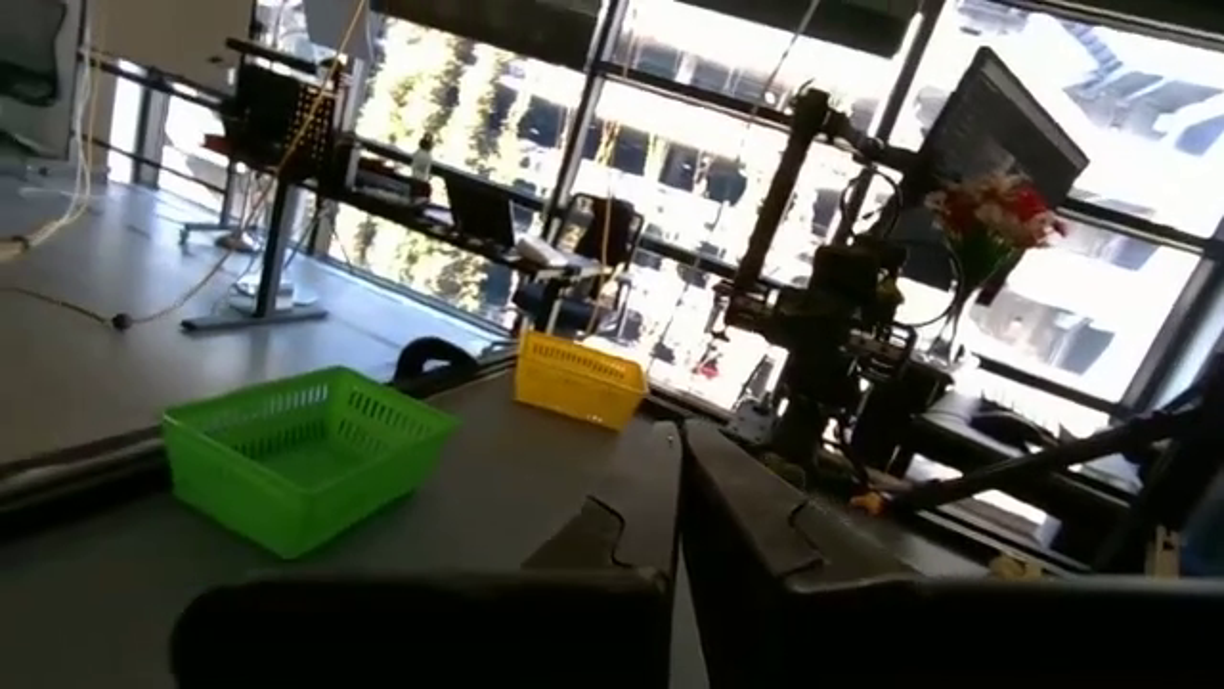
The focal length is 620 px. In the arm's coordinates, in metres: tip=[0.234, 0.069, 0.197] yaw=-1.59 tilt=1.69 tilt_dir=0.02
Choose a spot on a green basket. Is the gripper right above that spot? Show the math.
Green basket: at (299, 450)
Where the gripper would land: below the image
Gap right in the image ≈ -0.191 m
Gap up in the image ≈ 0.319 m
Image right, in the arm's axes = (cos(yaw), sin(yaw)) = (cos(-1.59), sin(-1.59)) = (-0.019, -1.000)
Image up, in the arm's axes = (-sin(yaw), cos(yaw)) = (1.000, -0.019)
Move = gap right × image right + gap up × image up = -0.191 × (-0.019, -1.000) + 0.319 × (1.000, -0.019) = (0.323, 0.185) m
Target = tip + move = (0.234, 0.069) + (0.323, 0.185) = (0.557, 0.254) m
Distance to move = √(0.323² + 0.185²) = 0.372 m
Lined up (within 0.02 m)? 0.372 ≥ 0.02, so no
